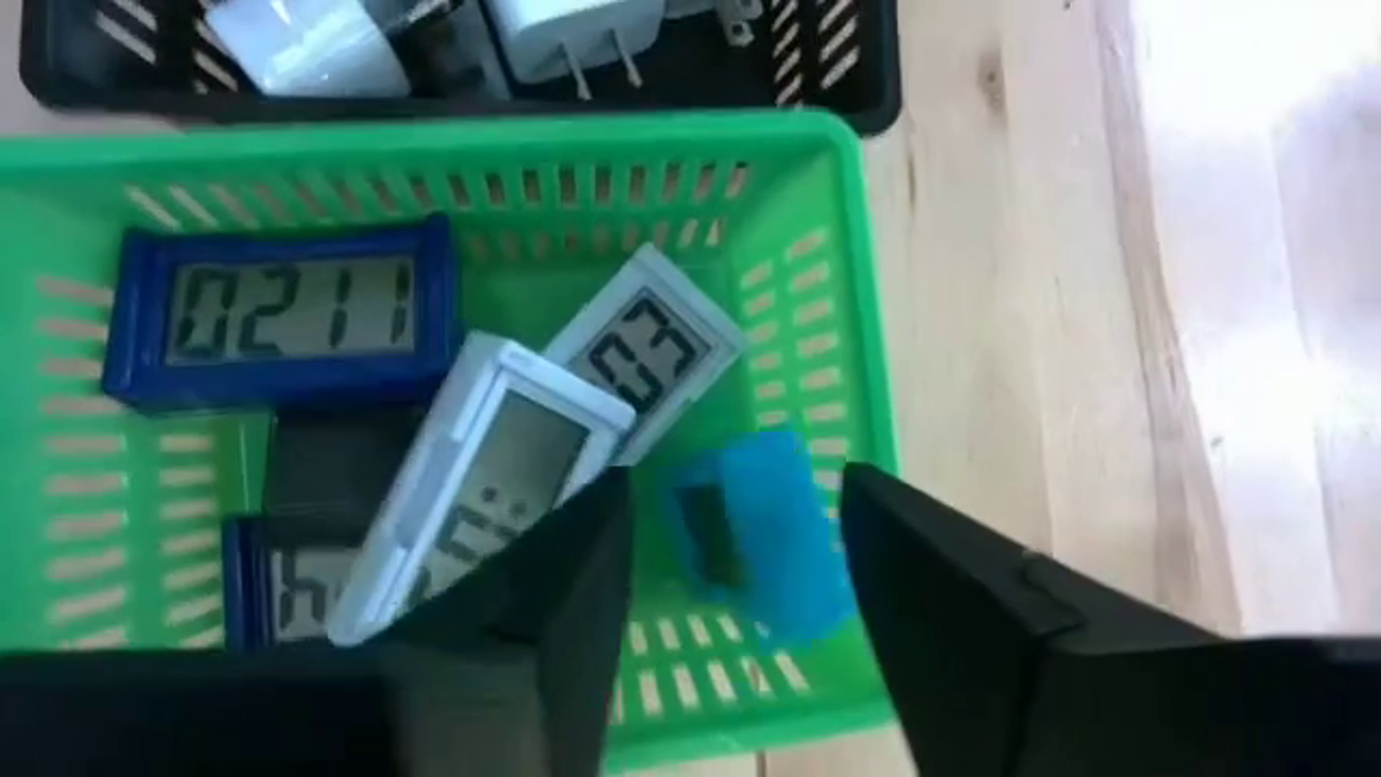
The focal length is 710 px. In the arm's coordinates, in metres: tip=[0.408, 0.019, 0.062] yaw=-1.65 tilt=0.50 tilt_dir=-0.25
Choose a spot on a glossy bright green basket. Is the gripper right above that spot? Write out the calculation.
Glossy bright green basket: at (840, 281)
Going straight down, the gripper lands at: (741, 500)
Error right in the picture ≈ 0.020 m
Error up in the picture ≈ 0.041 m
Picture right, in the arm's axes = (cos(yaw), sin(yaw)) = (cos(-1.65), sin(-1.65)) = (-0.079, -0.997)
Picture up, in the arm's axes = (-sin(yaw), cos(yaw)) = (0.997, -0.079)
Move = error right · picture right + error up · picture up = 0.020 · (-0.079, -0.997) + 0.041 · (0.997, -0.079) = (0.039, -0.023) m
Goal = tip + move = (0.408, 0.019) + (0.039, -0.023) = (0.447, -0.004) m
Length of the move = √(0.039² + (-0.023)²) = 0.045 m
Lined up (within 0.02 m)? 0.045 ≥ 0.02, so no
